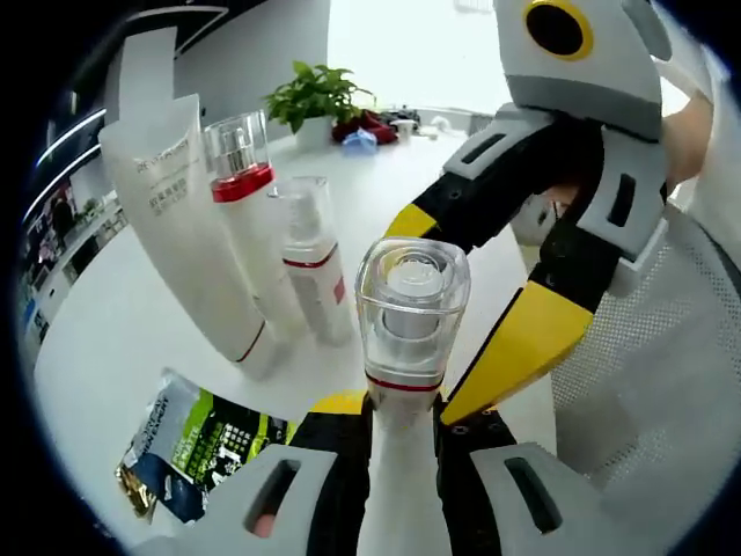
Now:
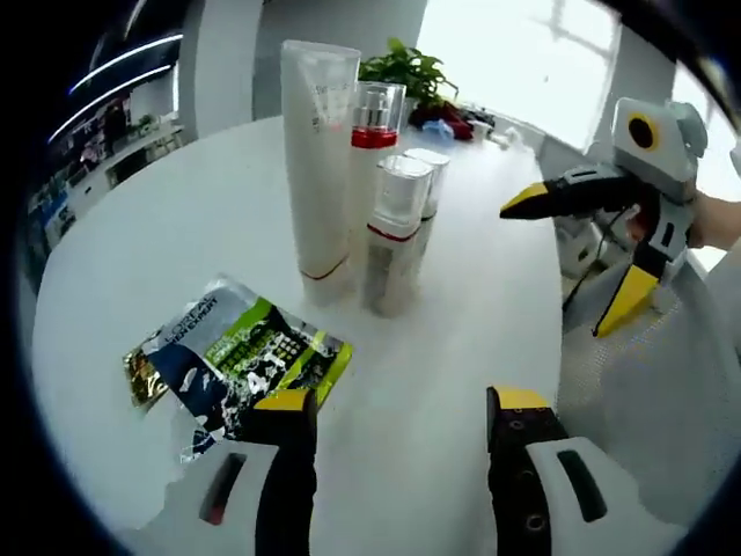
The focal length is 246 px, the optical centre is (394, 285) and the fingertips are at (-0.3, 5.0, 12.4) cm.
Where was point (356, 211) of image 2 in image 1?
[253, 269]
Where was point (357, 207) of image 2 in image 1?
[253, 264]
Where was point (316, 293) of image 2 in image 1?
[249, 372]
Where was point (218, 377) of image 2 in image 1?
[189, 481]
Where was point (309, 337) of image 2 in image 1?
[255, 422]
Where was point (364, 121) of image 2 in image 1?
[227, 169]
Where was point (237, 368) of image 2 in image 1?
[201, 470]
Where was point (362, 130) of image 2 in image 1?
[230, 179]
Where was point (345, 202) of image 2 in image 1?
[236, 267]
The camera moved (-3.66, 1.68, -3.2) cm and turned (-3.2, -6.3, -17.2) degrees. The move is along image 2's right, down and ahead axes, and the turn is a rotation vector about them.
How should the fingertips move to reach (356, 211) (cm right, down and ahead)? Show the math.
In image 1: (253, 269)
Lens distortion: too large to triangulate
Estimated depth ≈ 17.5 cm
Right of the camera ≈ -2.8 cm
Down from the camera ≈ -5.5 cm
Offset = (right, down, depth) − fingertips = (-2.8, -5.5, 17.5) − (-0.3, 5.0, 12.4) = (-2.5, -10.5, 5.1) cm
Between the fingers? no
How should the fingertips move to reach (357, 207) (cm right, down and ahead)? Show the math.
In image 1: (253, 264)
Lens distortion: too large to triangulate
Estimated depth ≈ 17.4 cm
Right of the camera ≈ -2.7 cm
Down from the camera ≈ -5.7 cm
Offset = (right, down, depth) − fingertips = (-2.7, -5.7, 17.4) − (-0.3, 5.0, 12.4) = (-2.4, -10.7, 5.0) cm
Between the fingers? no
